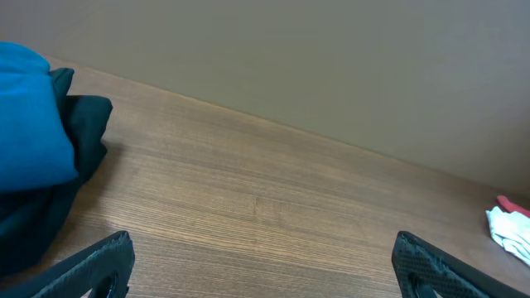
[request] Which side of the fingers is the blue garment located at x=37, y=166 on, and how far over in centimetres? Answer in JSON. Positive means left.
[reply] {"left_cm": 17.2}
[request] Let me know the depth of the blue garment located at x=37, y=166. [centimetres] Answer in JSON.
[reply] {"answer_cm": 20.2}
